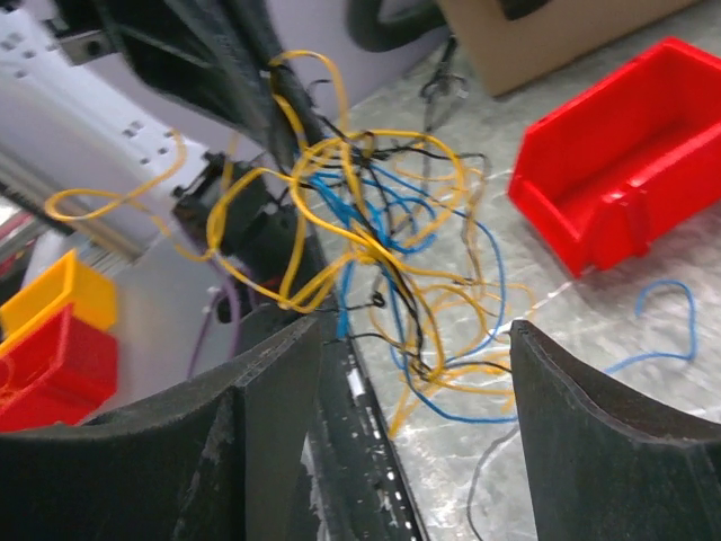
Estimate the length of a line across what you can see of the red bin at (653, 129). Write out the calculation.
True span: about 13.1 cm
Edge pixels: (606, 78), (694, 213)
Apparent span = sqrt((694 - 606)^2 + (213 - 78)^2) = 161 px
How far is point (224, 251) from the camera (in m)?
0.505
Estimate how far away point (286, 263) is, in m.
0.565
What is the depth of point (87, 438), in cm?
5.0
